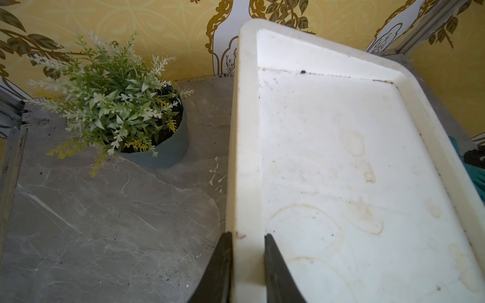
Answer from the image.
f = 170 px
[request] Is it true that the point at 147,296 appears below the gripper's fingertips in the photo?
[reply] Yes.
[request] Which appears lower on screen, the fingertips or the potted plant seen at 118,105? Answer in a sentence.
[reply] The fingertips are lower in the shot.
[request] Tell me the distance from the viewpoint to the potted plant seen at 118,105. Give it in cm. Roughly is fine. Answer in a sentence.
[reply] The distance between the lens and the potted plant seen at 118,105 is 19 cm.
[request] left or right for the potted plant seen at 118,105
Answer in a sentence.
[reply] To grasp the potted plant seen at 118,105, the jaws have to slide left.
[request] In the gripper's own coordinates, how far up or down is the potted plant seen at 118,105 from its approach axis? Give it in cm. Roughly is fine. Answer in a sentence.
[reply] In the wrist camera image, the vertical offset of the potted plant seen at 118,105 from the gripper's pointing line is 4 cm up.
